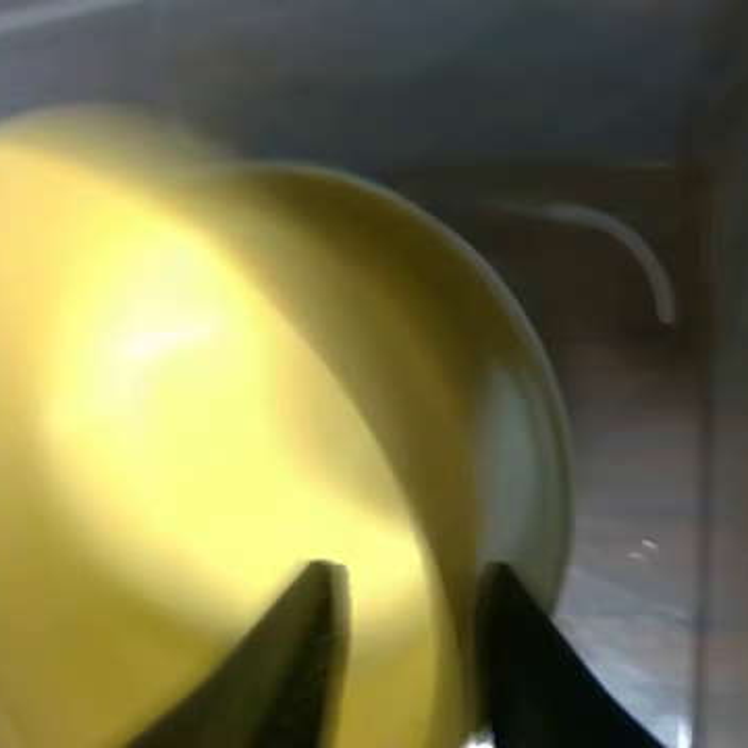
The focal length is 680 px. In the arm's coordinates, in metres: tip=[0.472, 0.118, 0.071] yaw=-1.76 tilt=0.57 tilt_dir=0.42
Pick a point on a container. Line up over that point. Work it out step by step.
Container: pixel (692, 158)
Where the gripper would land: (514, 517)
Error right in the image ~ 0.042 m
Error up in the image ~ 0.088 m
Image right, in the arm's axes = (cos(yaw), sin(yaw)) = (cos(-1.76), sin(-1.76)) = (-0.188, -0.982)
Image up, in the arm's axes = (-sin(yaw), cos(yaw)) = (0.982, -0.188)
Move = error right * image right + error up * image up = 0.042 * (-0.188, -0.982) + 0.088 * (0.982, -0.188) = (0.079, -0.058) m
New position = tip + move = (0.472, 0.118) + (0.079, -0.058) = (0.551, 0.060) m
Length of the move = sqrt(0.079**2 + (-0.058)**2) = 0.098 m
Lined up before moving (within 0.02 m)? 0.098 >= 0.02, so no
